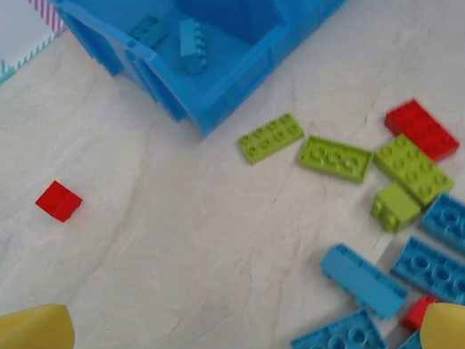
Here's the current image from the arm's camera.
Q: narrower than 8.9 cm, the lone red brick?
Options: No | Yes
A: Yes
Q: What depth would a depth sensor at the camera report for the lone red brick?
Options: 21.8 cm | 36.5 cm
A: 36.5 cm
